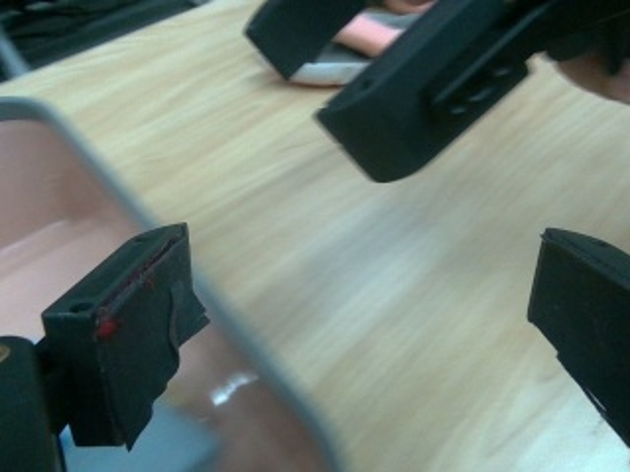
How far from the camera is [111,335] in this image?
0.218 feet

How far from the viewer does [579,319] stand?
0.08 metres

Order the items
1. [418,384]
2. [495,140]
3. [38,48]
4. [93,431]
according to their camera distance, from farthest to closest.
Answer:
1. [38,48]
2. [495,140]
3. [418,384]
4. [93,431]

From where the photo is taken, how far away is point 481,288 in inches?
9.68

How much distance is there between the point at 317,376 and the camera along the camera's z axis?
0.22 metres

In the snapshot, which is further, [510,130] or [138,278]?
[510,130]

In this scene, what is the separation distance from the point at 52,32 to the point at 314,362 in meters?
1.88

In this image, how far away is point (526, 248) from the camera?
0.857 ft

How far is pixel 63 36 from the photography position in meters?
1.59

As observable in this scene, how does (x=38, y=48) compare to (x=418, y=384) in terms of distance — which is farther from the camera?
(x=38, y=48)

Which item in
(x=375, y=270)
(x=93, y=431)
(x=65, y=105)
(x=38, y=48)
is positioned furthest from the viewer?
(x=38, y=48)

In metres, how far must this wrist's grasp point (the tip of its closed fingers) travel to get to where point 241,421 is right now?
0.13

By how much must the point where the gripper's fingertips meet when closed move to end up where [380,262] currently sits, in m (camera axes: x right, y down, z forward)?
(0.028, 0.008, 0.146)

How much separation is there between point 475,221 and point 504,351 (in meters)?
0.09

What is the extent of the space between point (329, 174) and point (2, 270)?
215mm

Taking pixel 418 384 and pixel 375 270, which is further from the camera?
pixel 375 270

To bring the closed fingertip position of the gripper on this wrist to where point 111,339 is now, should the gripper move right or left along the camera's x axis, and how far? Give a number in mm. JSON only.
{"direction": "left", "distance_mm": 43}

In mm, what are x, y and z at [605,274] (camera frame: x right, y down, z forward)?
(51, 7, 74)

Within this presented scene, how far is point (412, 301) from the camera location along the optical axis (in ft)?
0.80

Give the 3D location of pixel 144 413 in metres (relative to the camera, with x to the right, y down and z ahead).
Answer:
(-0.030, 0.031, 0.076)

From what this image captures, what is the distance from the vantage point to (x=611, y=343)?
0.07m

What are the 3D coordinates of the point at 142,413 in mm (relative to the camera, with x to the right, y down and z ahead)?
(-30, 31, 75)

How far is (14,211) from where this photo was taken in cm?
25.8

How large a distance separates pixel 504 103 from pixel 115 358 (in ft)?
1.20

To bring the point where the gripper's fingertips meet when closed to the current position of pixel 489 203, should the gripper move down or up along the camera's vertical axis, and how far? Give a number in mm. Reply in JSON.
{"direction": "up", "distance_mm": 30}

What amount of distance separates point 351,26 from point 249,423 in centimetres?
29.1

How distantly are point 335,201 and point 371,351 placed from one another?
0.353 feet
